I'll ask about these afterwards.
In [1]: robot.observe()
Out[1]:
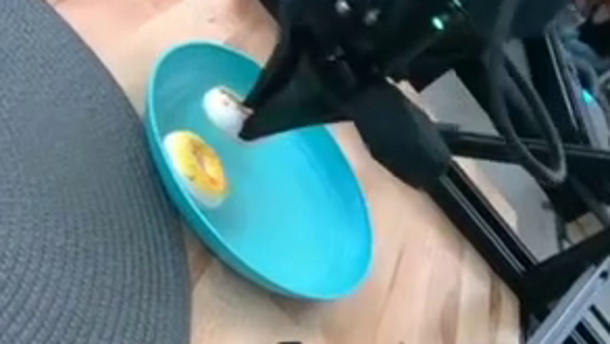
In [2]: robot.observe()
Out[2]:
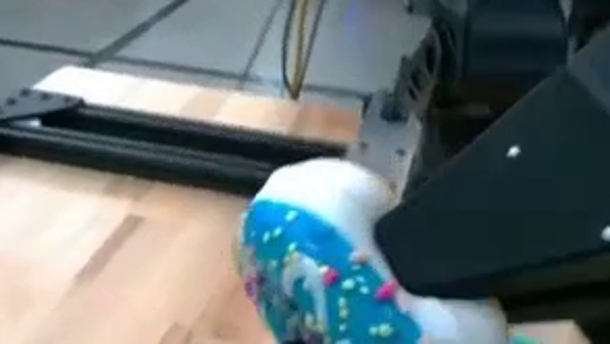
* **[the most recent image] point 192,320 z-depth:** 397 mm
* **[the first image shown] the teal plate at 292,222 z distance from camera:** 479 mm
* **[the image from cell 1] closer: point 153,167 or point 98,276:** Point 98,276
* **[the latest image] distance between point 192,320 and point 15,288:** 114 mm
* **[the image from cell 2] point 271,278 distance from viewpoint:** 101 mm
